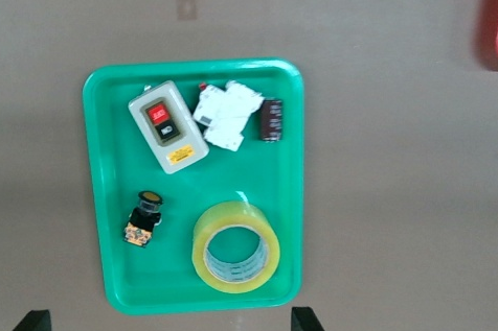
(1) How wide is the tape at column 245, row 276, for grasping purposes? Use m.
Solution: Approx. 0.11 m.
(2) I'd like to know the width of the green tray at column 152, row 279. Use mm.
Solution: Approx. 262 mm.
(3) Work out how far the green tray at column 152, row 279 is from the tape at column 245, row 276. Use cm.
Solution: Approx. 13 cm.
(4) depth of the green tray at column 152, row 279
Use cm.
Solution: Approx. 57 cm.
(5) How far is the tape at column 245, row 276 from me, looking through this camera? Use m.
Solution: Approx. 0.53 m.
